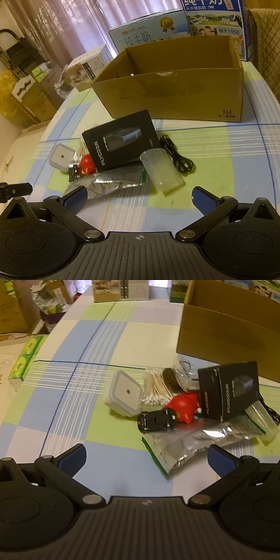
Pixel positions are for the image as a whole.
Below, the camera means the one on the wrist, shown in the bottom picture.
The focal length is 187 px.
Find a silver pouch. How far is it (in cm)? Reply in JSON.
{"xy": [192, 444], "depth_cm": 23.4}
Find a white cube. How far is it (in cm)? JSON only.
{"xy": [124, 394], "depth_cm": 29.0}
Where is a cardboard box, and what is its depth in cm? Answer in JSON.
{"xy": [239, 334], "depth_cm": 31.6}
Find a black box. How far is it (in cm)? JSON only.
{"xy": [229, 389], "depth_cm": 25.8}
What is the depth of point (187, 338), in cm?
36.7
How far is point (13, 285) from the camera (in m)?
0.675
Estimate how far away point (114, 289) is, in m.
0.502
